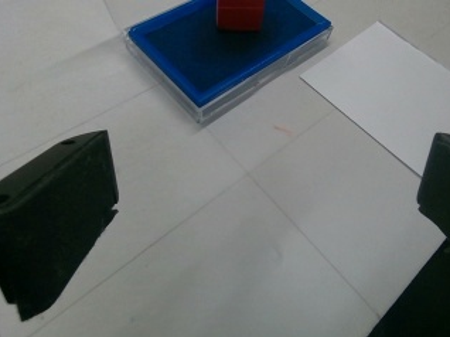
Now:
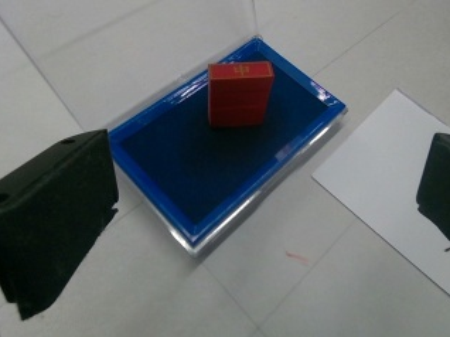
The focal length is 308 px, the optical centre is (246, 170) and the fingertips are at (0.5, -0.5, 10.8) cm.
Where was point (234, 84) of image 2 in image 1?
out of view
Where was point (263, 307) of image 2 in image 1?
[253, 161]
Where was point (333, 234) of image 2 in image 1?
[314, 117]
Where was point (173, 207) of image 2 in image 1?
[185, 80]
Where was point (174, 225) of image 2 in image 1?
[185, 93]
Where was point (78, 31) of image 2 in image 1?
out of view
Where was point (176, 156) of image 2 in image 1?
[189, 47]
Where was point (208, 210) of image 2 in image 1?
[213, 83]
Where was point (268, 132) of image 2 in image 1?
[264, 37]
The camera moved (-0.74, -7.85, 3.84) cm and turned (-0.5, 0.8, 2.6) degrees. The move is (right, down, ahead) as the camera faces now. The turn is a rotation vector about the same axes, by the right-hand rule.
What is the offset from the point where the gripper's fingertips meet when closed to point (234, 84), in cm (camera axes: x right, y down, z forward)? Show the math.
Match in image 1: out of view, so can't triangulate
Estimated depth ≈ 15.4 cm
Right of the camera = (x - centre x) * depth / focal length = (234 - 246) * 15.4 / 308 = -0.6 cm
Down from the camera = (y - centre y) * depth / focal length = (84 - 170) * 15.4 / 308 = -4.3 cm
From the fingertips = (right, down, depth) - fingertips = (-0.6, -4.3, 15.4) - (0.5, -0.5, 10.8) = (-1.1, -3.8, 4.6) cm
Between the fingers? no
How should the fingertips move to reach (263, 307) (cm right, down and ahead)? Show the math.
Match in image 1: (253, 161)
Lens distortion: small
Corrected for the turn = (253, 161) rotated by (0.5, -0.8, -2.6) degrees = (248, 158)
Shift in y = 158 - 307 = -149 px
Pixels from centre = 158 - 170 = -12 px
Depth = (focal length * move down - pixels from centre * move ahead) / shift = (308 * (-7.85) - (-12) * 3.84) / (-149) = (-2417.8 - (-46.08)) / (-149) = -2371.72 / (-149) = 15.9 cm
Right of the camera = (x - centre x) * depth / focal length = (263 - 246) * 15.9 / 308 = 0.9 cm
Down from the camera = (y - centre y) * depth / focal length = (307 - 170) * 15.9 / 308 = 7.1 cm
From the fingertips = (right, down, depth) - fingertips = (0.9, 7.1, 15.9) - (0.5, -0.5, 10.8) = (0.4, 7.6, 5.1) cm
Between the fingers? no
